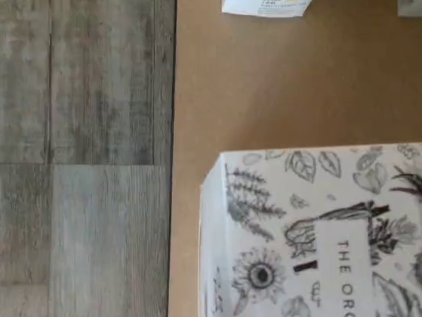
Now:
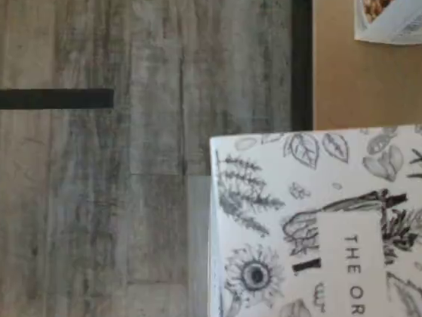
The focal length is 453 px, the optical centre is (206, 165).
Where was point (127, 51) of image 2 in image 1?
out of view
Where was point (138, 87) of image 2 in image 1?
[0, 65]
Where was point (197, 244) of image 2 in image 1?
[62, 241]
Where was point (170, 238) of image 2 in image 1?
[31, 234]
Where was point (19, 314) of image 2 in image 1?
out of view
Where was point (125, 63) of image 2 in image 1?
out of view
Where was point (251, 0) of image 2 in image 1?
out of view
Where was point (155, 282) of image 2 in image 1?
[12, 283]
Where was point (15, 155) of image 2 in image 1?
out of view
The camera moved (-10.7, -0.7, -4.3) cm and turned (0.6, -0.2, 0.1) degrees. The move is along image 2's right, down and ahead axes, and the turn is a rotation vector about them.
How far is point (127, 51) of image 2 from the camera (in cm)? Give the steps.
Match in image 1: out of view, so can't triangulate
Estimated depth ~ 43.2 cm
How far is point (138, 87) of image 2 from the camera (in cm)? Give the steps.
Match in image 1: (0, 65)
Lens distortion: small
With the camera's turn undone = (0, 65) rotated by (-0.6, 0.2, -0.1) degrees = (2, 70)
Shift in x = 2 - 138 = -136 px
Pixels from centre = 2 - 206 = -204 px
Depth = (focal length * move right - pixels from centre * move ahead) / shift = (453 * (-10.7) - (-204) * (-4.3)) / (-136) = (-4847.1 - 877.2) / (-136) = -5724.3 / (-136) = 42.1 cm
